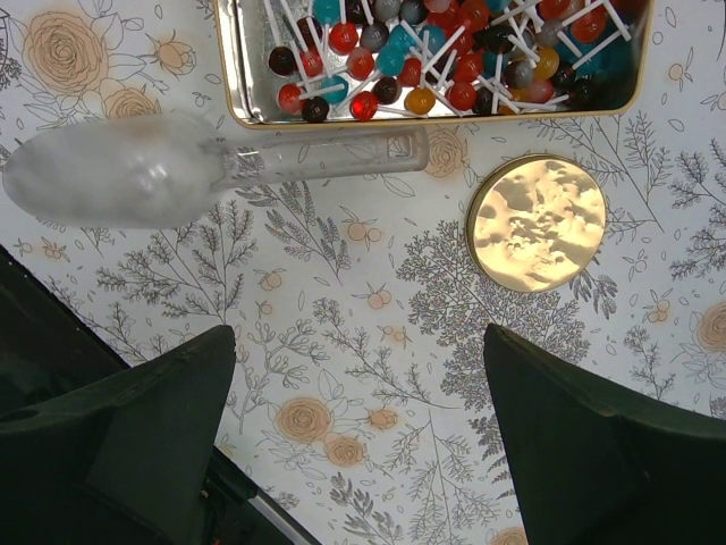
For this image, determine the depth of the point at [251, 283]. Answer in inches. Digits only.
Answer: 11.0
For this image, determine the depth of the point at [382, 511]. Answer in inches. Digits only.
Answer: 13.8
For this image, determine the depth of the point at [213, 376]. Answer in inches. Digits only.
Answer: 5.0
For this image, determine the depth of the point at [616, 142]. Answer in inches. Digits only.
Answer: 10.3
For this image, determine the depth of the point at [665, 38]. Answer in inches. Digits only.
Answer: 9.6
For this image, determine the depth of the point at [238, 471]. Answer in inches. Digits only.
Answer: 13.0
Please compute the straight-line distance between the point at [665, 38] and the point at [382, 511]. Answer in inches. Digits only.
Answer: 14.5
